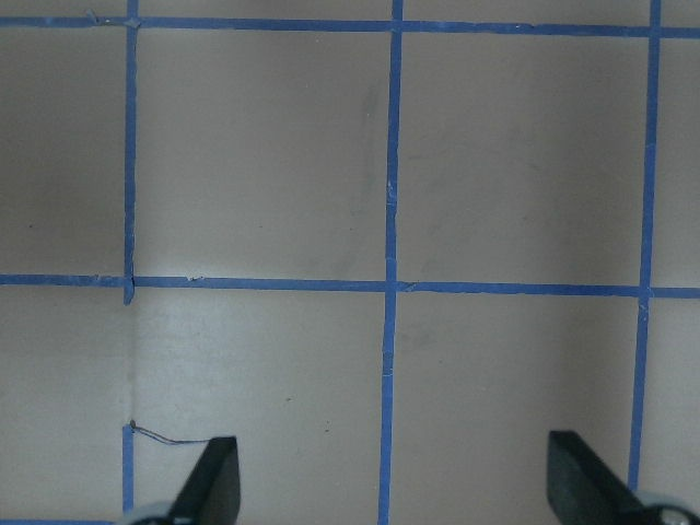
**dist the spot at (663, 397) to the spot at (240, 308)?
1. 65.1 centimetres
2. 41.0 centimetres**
2. 41.0 centimetres

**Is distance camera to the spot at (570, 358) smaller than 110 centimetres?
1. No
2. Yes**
2. Yes

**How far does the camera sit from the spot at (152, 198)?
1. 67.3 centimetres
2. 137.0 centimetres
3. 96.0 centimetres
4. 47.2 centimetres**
4. 47.2 centimetres

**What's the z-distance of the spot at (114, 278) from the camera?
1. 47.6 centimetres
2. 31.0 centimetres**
1. 47.6 centimetres

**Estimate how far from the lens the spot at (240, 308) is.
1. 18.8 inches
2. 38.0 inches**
1. 18.8 inches

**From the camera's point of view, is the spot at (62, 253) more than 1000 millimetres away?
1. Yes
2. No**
2. No

